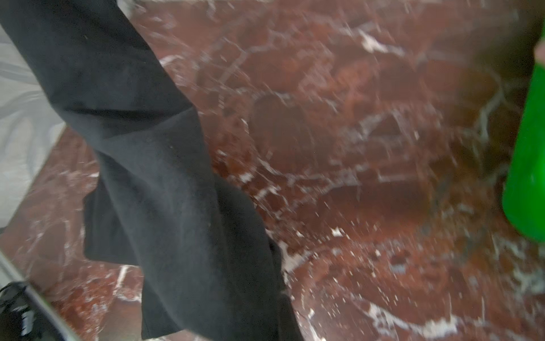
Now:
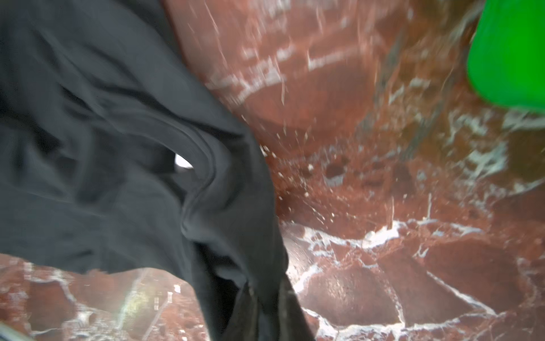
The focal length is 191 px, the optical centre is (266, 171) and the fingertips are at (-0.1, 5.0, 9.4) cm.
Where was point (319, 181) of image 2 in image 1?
[384, 266]
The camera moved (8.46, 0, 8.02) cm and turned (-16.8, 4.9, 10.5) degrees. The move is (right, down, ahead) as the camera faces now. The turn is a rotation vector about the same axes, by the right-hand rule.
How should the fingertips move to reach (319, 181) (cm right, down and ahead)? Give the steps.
Match in image 1: (384, 266)
Lens distortion: small
Corrected for the turn = (384, 266) rotated by (16.8, -4.9, -10.5) degrees = (363, 183)
Shift in x = 363 - 319 = 44 px
Pixels from centre = 363 - 266 = 97 px
Depth = (focal length * move right - pixels from centre * move ahead) / shift = (191 * 8.46 - 97 * 8.02) / 44 = (1615.86 - 777.94) / 44 = 837.92 / 44 = 19.0 cm
Right of the camera = (x - centre x) * depth / focal length = (319 - 266) * 19.0 / 191 = 5.3 cm
Down from the camera = (y - centre y) * depth / focal length = (181 - 171) * 19.0 / 191 = 1.0 cm
Offset = (right, down, depth) - fingertips = (5.3, 1.0, 19.0) - (-0.1, 5.0, 9.4) = (5.4, -4.0, 9.6) cm
Is that point where the fingertips would close? no
